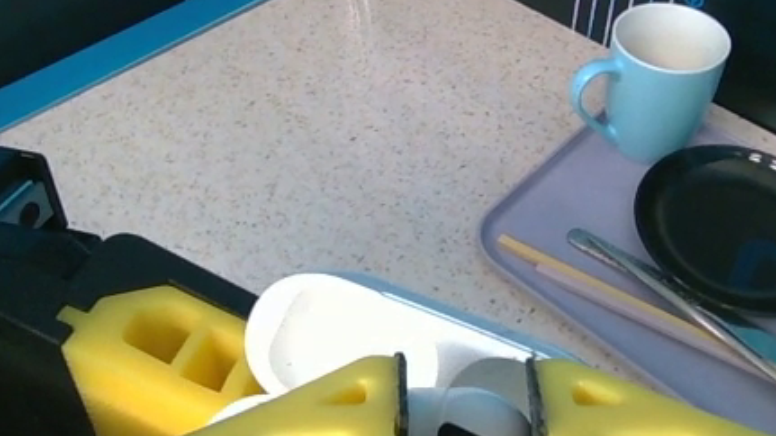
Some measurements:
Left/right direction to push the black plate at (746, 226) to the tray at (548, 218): left.
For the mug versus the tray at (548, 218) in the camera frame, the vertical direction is up.
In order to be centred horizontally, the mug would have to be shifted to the left.
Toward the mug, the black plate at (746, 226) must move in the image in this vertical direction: up.
